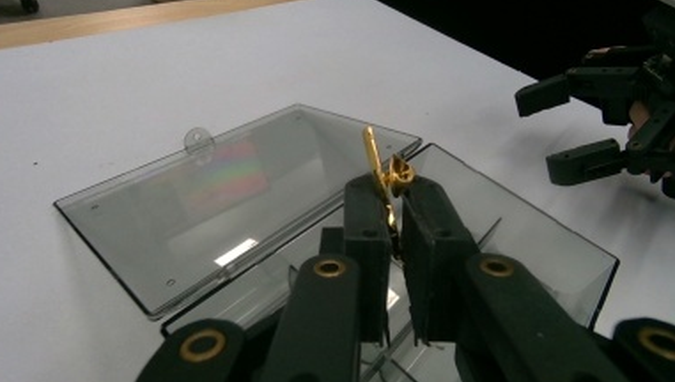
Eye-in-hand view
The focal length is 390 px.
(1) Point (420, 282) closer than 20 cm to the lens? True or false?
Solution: true
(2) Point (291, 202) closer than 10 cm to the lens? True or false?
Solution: false
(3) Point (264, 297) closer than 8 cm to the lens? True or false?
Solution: false
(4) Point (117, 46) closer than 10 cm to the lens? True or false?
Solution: false
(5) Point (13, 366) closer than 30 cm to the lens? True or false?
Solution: true
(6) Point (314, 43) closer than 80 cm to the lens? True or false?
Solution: true
